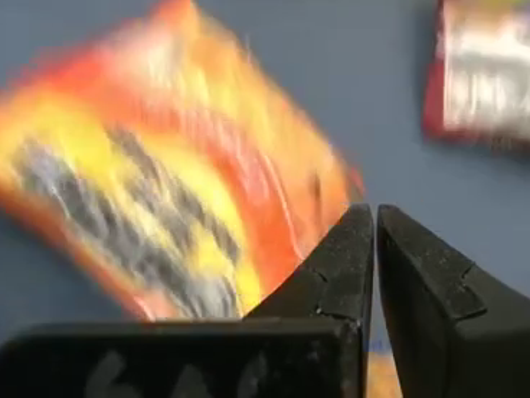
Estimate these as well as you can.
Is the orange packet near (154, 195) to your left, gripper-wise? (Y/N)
Y
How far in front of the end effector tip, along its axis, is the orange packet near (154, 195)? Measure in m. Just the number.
0.051
